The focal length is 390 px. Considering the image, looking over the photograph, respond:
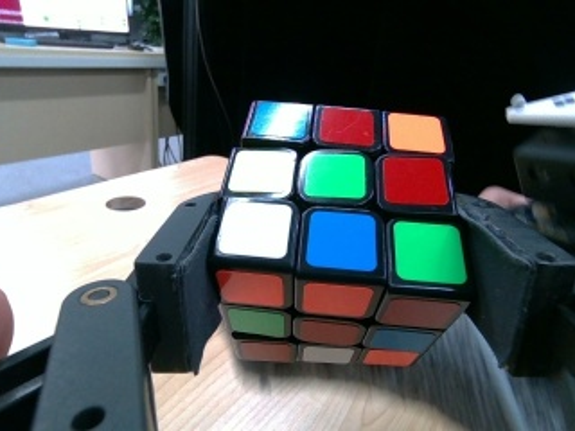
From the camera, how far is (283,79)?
144.4cm

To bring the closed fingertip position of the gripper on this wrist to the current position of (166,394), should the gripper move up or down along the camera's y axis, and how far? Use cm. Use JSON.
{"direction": "down", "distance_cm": 10.9}

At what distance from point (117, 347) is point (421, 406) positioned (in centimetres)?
26.4

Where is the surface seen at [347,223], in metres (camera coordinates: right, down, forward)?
(0.014, 0.002, 0.092)

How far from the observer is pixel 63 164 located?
181.3 cm

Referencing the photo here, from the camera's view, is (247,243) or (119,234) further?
(119,234)

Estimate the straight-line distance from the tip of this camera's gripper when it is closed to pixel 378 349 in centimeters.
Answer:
4.3

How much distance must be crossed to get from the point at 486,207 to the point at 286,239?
0.165 feet

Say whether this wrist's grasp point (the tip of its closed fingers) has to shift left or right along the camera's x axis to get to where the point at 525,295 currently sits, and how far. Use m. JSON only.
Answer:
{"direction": "right", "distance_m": 0.032}

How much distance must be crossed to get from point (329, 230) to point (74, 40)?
2140 millimetres

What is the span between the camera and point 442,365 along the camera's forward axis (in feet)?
0.992

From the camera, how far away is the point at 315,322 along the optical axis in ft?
0.345

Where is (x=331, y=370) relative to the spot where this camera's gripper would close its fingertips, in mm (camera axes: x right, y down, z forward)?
(21, 107, 173)

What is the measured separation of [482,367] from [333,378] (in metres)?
0.125

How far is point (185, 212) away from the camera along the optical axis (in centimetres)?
9.4

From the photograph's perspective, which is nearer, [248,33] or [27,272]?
[27,272]

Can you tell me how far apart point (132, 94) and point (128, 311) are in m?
1.939

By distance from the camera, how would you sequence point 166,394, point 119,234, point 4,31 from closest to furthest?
point 166,394, point 119,234, point 4,31

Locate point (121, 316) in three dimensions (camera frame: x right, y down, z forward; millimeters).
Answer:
(-28, 17, 65)

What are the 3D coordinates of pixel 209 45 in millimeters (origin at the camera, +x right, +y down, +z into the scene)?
(-299, -652, 1497)

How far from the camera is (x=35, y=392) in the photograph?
0.209 feet

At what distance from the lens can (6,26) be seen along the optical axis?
162.2 centimetres

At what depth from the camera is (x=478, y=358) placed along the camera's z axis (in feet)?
1.028

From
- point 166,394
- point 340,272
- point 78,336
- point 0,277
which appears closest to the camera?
point 78,336

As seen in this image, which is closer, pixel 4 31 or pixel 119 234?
pixel 119 234

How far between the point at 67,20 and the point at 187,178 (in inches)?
66.48

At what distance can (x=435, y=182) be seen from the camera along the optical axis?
0.101m
